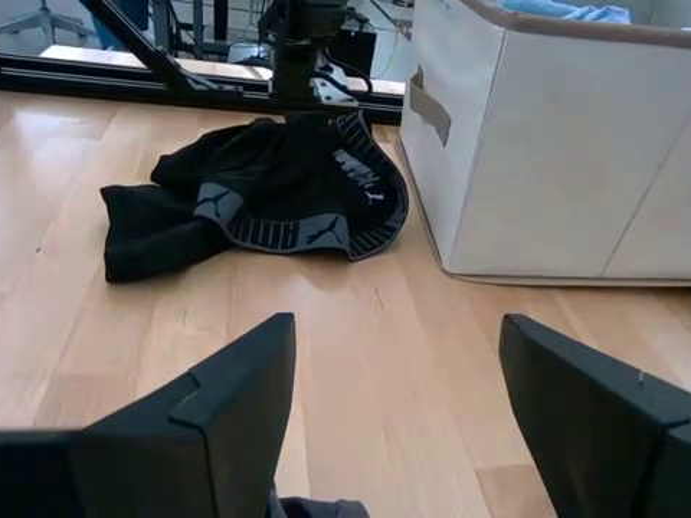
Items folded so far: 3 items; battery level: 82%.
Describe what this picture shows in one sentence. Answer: A robot gripper is over a light wooden surface with a black Puma-branded garment lying on it and a white fabric bin holding something blue to the right.
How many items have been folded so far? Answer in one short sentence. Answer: So far, 3 items have been folded.
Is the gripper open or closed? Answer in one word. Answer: Open
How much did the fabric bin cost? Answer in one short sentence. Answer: I can't tell its price from the photo.
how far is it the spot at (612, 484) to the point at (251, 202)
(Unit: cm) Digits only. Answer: 34.6
